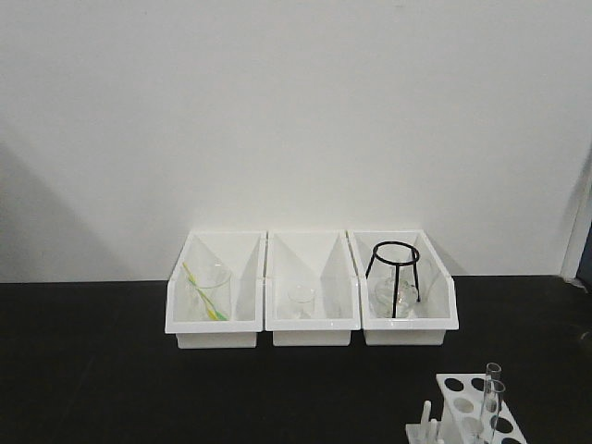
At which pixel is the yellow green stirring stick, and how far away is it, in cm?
(214, 314), 83.0 cm
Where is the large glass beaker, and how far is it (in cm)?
(206, 285), 92.8 cm
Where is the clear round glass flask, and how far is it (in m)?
(406, 301), 0.875 m
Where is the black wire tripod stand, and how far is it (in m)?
(375, 255), 0.918 m
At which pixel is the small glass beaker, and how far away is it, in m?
(302, 299), 0.879 m
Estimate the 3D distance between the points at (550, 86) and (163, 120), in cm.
69.7
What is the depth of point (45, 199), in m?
0.875
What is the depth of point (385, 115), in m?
0.826
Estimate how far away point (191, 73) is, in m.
0.789
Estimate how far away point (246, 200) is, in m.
0.887
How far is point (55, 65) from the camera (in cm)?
77.4
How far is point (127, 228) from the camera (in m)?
0.908
